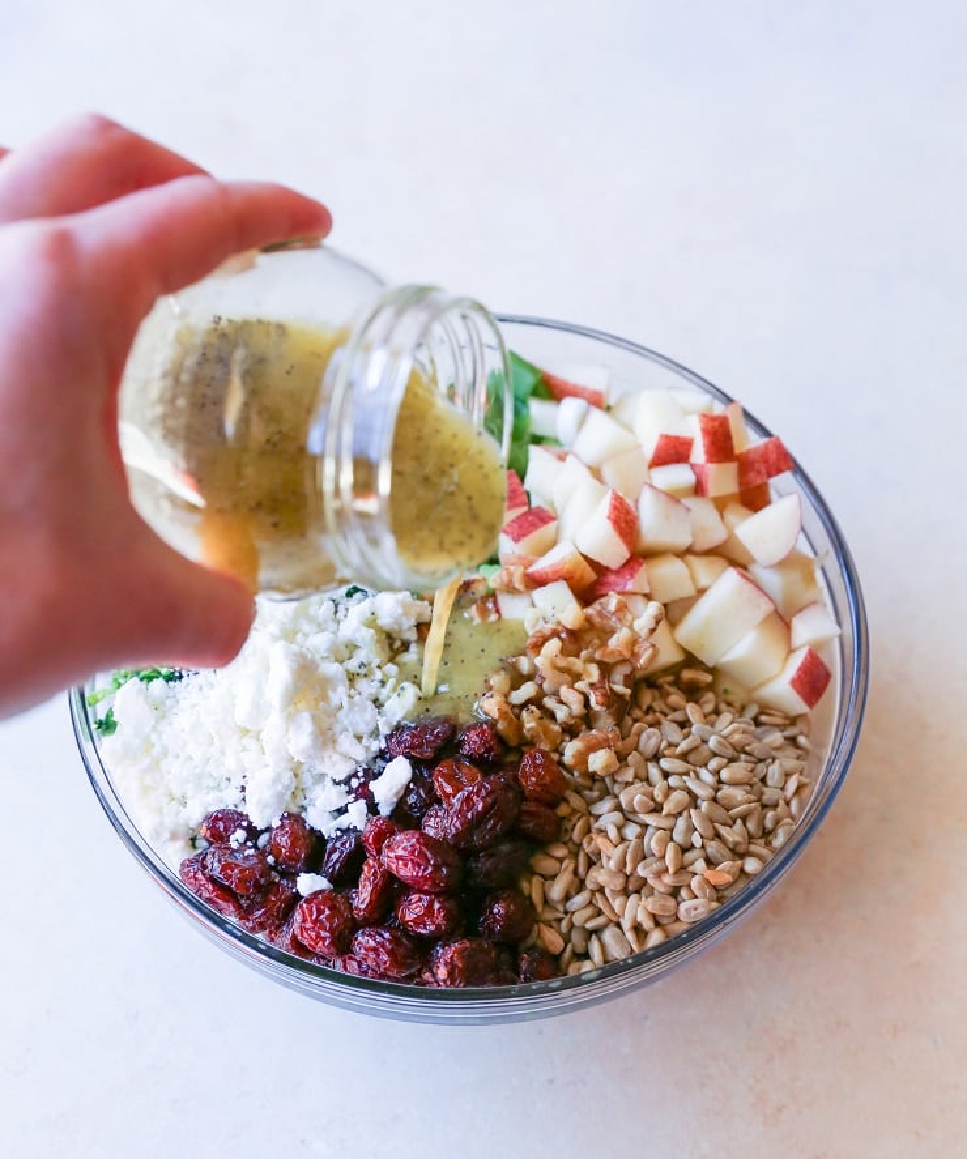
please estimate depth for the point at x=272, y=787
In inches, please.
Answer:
18.8 inches.
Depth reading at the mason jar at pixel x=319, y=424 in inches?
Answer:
15.4 inches.
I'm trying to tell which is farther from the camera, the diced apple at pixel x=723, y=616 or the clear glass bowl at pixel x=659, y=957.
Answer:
The diced apple.
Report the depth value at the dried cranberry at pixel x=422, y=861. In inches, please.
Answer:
18.0 inches.
